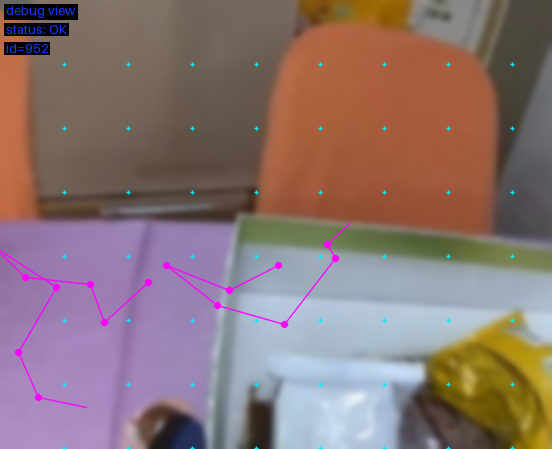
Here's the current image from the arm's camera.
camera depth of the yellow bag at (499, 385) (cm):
21.1
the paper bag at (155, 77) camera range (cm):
69.1
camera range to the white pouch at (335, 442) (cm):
19.6
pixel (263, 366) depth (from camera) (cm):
30.0
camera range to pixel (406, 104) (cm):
65.6
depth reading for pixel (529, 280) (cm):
34.4
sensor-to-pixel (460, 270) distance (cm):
34.0
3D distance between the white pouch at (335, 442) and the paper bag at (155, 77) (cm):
63.0
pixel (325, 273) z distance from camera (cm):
34.6
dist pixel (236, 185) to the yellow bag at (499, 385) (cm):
63.9
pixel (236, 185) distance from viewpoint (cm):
80.6
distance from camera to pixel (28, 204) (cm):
75.9
